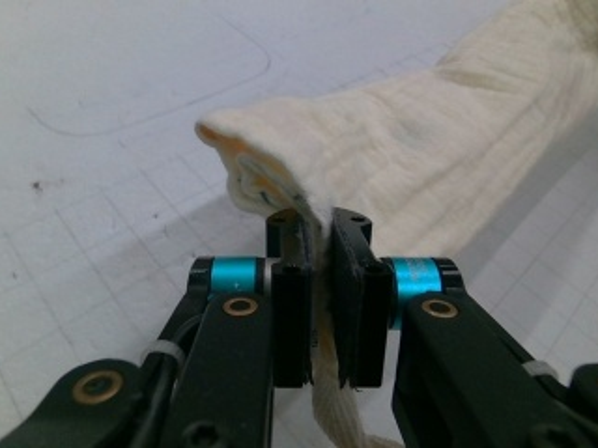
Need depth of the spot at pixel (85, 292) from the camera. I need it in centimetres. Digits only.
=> 14.1
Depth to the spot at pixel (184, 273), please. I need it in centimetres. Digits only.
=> 15.4
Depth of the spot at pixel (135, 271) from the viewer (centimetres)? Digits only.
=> 15.1
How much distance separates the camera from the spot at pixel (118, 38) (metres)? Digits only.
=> 0.245
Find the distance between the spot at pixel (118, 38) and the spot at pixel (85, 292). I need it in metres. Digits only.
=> 0.178
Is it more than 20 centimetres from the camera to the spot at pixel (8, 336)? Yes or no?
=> no
